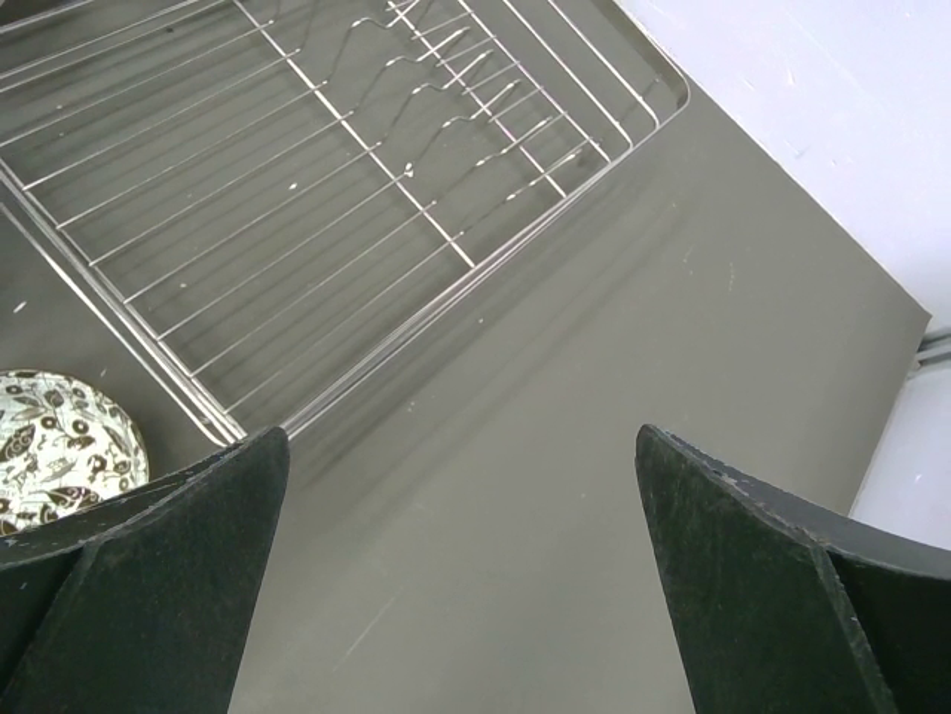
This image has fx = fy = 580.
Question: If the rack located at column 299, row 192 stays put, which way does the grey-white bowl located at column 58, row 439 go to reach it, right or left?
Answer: right

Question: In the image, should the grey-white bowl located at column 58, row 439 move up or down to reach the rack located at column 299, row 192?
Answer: up

